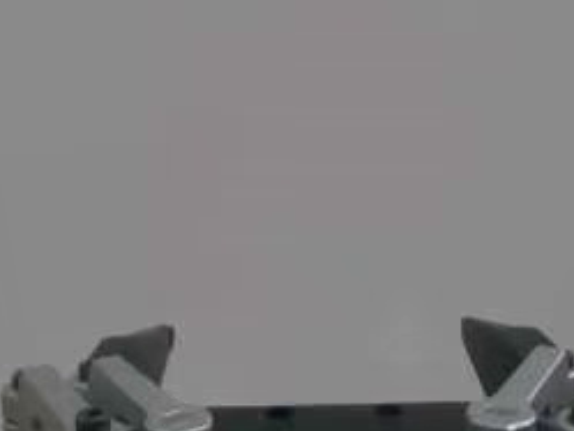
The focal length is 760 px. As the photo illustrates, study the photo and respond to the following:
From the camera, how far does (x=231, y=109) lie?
64.7 cm

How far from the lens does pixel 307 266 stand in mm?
641

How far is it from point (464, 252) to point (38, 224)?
36.0 cm

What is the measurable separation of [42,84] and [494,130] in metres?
0.389

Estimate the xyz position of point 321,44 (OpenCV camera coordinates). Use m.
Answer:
(0.030, -0.147, 0.647)

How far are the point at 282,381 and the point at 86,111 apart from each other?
28.1cm

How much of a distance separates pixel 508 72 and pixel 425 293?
202 millimetres

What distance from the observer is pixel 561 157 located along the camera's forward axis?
0.640 m

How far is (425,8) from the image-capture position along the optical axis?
0.646 m

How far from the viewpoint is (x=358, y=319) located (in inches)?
25.14

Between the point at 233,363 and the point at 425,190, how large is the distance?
216mm

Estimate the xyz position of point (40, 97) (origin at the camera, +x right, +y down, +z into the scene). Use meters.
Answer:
(-0.211, -0.101, 0.649)

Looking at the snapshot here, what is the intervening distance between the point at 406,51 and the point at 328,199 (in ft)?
0.472

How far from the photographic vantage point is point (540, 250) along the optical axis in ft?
2.090

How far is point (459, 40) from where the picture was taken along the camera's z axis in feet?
2.116

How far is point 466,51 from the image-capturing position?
645 millimetres

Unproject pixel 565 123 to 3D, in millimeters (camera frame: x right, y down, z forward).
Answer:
(239, -79, 641)

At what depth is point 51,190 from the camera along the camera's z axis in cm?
64.7
